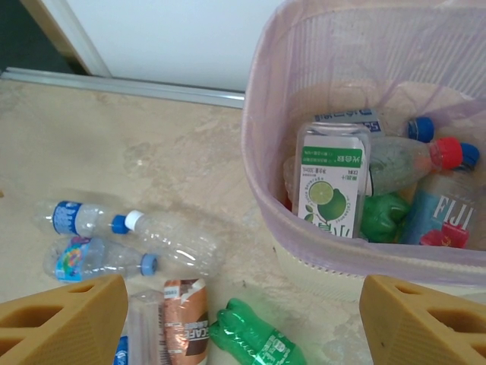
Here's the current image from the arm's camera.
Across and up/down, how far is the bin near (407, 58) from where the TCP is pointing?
16.3 cm to the right; 4.8 cm up
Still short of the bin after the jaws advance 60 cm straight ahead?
no
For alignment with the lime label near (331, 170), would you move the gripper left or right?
right
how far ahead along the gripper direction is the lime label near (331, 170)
17.9 cm
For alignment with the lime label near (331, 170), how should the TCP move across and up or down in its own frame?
7.9 cm to the right; 4.2 cm down
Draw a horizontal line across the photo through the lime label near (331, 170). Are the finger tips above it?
no
